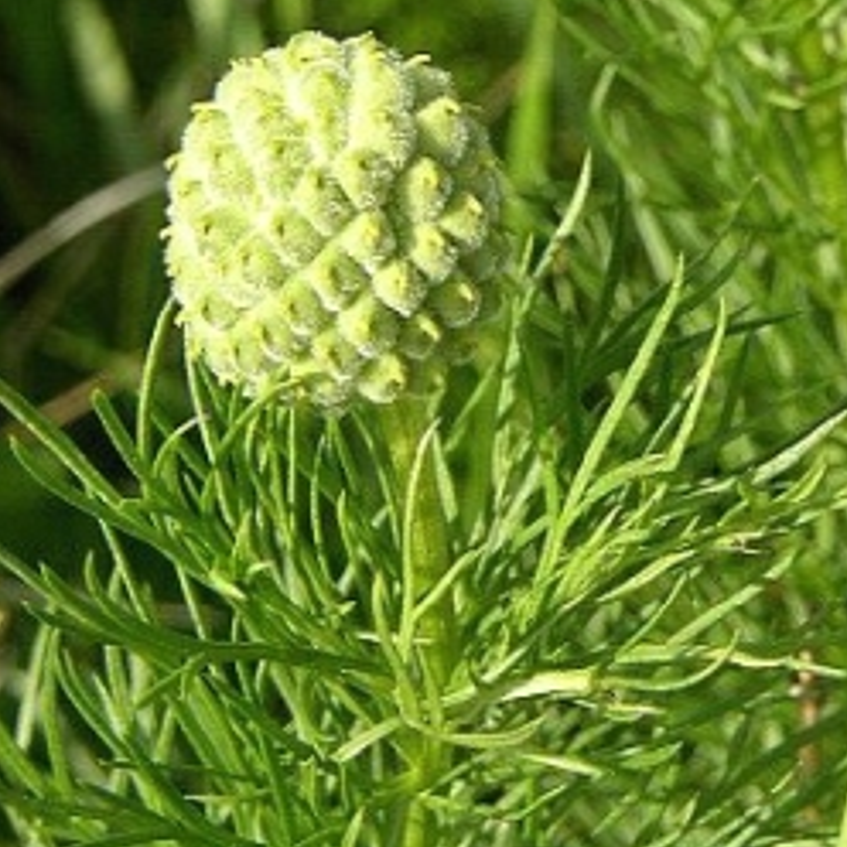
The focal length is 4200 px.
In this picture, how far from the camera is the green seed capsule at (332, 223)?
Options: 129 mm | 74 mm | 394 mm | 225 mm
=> 225 mm
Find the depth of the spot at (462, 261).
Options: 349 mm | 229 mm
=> 229 mm
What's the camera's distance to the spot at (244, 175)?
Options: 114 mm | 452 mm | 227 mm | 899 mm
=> 227 mm
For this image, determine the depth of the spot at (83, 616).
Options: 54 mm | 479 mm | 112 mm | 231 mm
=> 231 mm
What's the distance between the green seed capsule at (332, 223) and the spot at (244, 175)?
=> 6 mm
